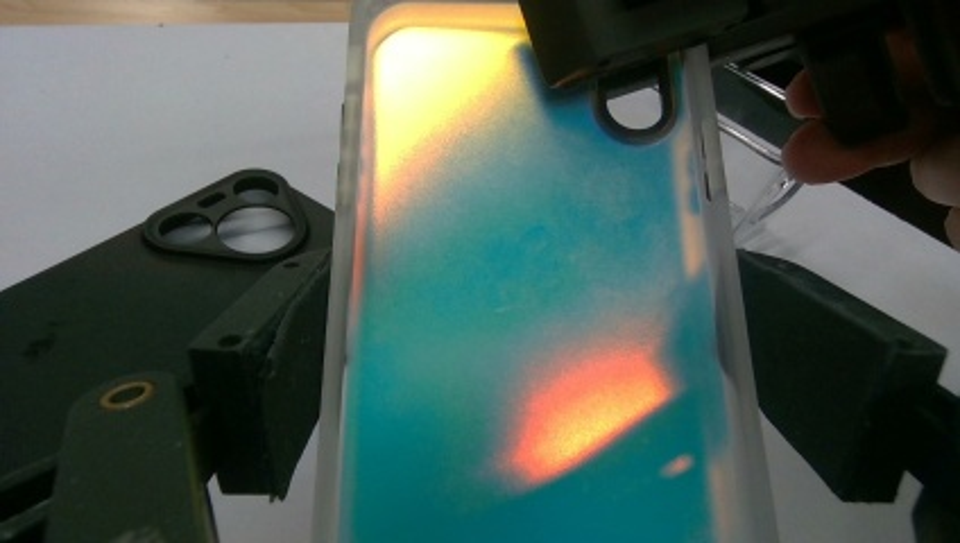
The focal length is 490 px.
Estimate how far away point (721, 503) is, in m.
0.076
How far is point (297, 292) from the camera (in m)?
0.077
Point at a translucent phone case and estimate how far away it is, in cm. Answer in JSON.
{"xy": [537, 412], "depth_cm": 7.5}
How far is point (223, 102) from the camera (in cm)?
27.3
